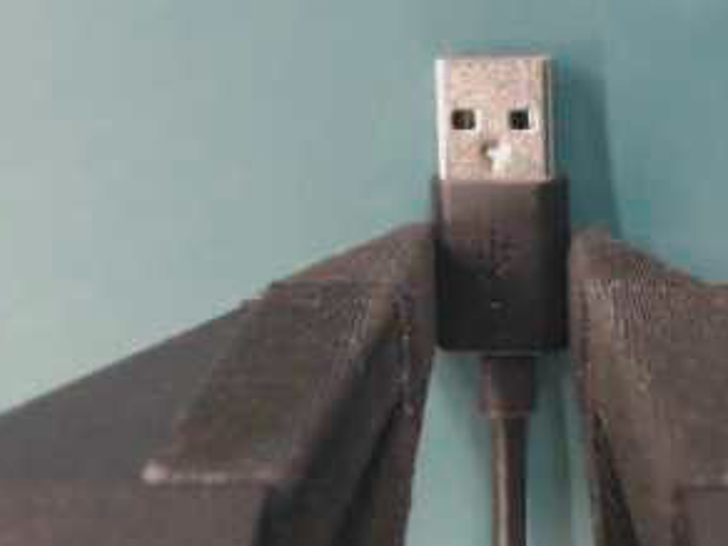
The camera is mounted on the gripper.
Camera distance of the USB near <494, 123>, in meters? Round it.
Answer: It's 0.16 meters away.
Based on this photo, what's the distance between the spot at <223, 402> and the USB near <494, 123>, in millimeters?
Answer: Looks like 70 millimeters.
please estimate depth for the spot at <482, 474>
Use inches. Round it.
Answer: I'd say 7 inches.
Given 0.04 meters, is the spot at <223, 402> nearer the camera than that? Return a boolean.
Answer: false
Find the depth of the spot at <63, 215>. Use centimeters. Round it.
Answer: That's 16 centimeters.
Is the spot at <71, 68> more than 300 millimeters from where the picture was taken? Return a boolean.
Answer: false
